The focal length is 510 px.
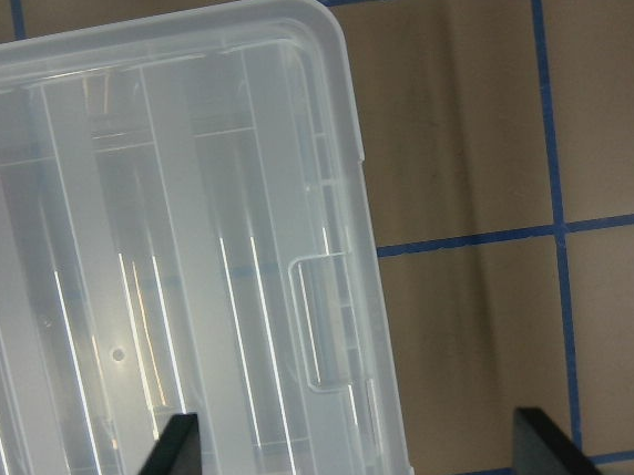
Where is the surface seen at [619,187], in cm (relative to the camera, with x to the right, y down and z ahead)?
(28.8, -4.8, 48.5)

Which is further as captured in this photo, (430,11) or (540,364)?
(540,364)

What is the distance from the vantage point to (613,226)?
489 millimetres

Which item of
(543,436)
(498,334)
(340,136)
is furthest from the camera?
(498,334)

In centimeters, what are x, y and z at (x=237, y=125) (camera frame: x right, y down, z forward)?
(-6.7, -9.5, 43.3)

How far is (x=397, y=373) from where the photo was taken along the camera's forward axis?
0.505 meters

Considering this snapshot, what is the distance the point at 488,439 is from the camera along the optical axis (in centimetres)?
51.2

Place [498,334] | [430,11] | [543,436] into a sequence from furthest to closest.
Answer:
[498,334]
[430,11]
[543,436]

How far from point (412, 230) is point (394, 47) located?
172 millimetres

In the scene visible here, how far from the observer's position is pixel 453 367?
504 mm

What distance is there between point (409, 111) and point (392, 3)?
0.099 meters

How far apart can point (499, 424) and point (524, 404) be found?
0.105 ft

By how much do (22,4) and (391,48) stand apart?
34.3 centimetres

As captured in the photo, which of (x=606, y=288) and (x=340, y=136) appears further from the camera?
(x=606, y=288)

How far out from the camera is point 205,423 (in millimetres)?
428

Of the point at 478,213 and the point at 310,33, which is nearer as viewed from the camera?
the point at 310,33

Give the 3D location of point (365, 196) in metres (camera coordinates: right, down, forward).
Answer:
(0.029, -0.025, 0.308)

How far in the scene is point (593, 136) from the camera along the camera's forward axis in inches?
18.91

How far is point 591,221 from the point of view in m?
0.489

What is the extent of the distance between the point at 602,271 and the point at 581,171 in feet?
0.328

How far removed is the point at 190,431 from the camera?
0.445 feet

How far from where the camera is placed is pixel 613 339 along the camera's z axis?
1.642 ft

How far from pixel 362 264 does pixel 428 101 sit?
22.5 centimetres
